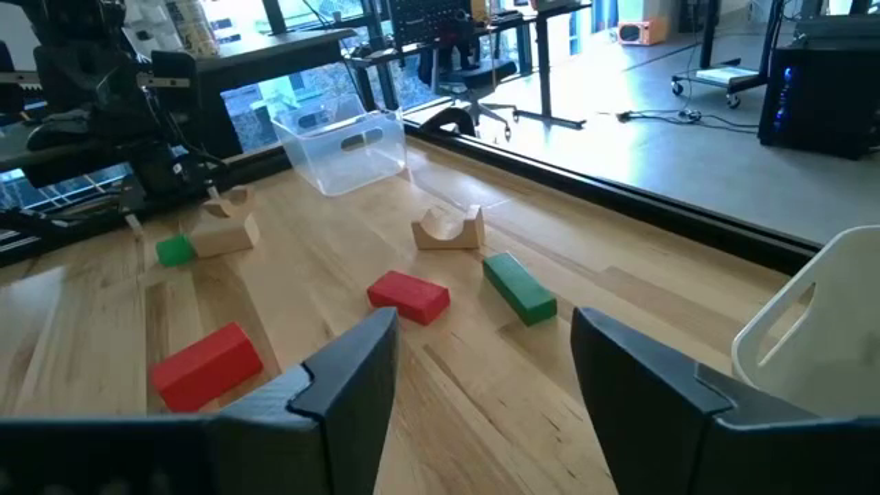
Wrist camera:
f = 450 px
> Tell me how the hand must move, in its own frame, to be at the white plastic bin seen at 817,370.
7.5in to the right, then 3.6in down, then 4.2in forward
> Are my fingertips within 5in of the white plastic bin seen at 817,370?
no
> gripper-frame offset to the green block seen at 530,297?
1.9in to the right, then 3.5in down, then 7.5in forward
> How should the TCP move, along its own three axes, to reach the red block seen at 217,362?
6.5in to the left, then 4.7in down, then 6.1in forward
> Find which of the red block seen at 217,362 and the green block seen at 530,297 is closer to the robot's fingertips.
green block
